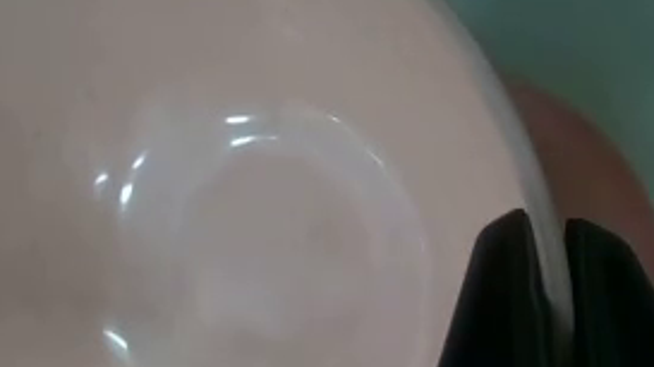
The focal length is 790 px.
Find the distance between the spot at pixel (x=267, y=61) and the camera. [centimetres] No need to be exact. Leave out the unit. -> 17
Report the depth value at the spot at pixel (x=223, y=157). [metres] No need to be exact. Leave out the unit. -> 0.19
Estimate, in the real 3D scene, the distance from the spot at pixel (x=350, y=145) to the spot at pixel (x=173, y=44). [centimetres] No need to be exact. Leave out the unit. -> 4
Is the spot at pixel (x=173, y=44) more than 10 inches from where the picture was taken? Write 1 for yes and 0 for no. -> 0
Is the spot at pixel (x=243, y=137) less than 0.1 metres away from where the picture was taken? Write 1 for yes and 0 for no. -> 0
